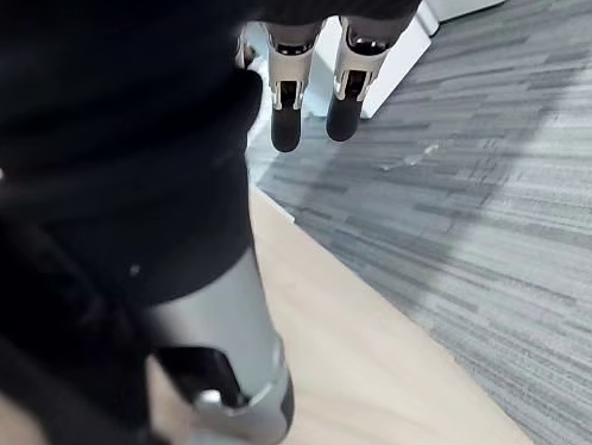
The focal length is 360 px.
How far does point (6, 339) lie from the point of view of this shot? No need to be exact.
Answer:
7 cm
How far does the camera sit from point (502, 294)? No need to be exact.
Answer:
81 cm
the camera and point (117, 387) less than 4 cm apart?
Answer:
no
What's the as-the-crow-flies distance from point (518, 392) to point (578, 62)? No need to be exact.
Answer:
85 cm
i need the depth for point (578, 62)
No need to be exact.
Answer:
102 cm
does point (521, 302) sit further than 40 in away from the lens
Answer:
no
